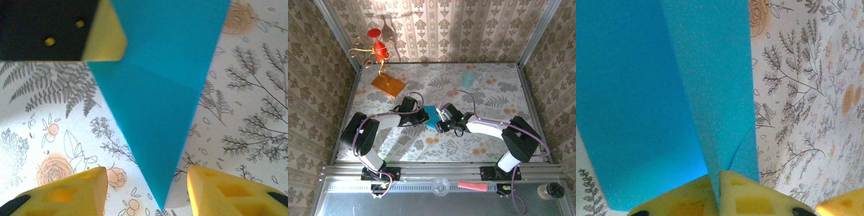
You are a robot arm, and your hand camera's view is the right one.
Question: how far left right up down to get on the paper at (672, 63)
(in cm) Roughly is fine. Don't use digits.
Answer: Two centimetres left; four centimetres up

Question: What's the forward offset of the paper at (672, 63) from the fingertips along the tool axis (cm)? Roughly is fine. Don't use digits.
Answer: Two centimetres

